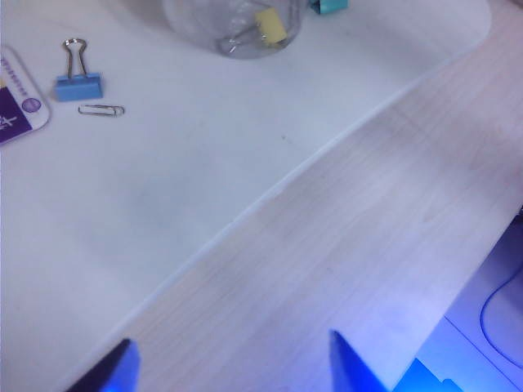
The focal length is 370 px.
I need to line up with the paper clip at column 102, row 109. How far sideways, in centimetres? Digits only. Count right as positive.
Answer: -9.9
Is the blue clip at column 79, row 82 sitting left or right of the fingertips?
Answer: left
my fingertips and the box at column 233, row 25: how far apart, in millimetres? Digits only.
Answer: 250
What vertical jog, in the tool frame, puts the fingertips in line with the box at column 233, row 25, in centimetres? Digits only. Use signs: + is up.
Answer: 5.6
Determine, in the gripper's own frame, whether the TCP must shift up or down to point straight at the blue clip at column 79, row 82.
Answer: up
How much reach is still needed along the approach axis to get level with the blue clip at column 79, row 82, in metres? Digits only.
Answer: 0.176
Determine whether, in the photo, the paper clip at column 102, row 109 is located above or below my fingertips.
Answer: above
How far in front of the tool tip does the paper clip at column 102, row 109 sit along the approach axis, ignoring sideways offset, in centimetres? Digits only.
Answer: 17.1
